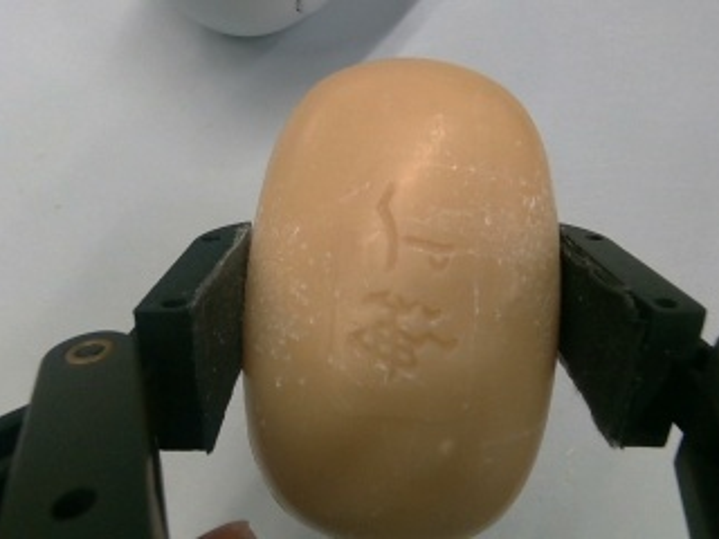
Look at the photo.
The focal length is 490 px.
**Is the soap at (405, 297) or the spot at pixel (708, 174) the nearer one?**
the soap at (405, 297)

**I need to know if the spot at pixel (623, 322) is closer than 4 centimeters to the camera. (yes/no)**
no

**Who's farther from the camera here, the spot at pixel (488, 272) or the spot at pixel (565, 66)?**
the spot at pixel (565, 66)

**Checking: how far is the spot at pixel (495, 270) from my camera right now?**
roughly 8.0 centimeters

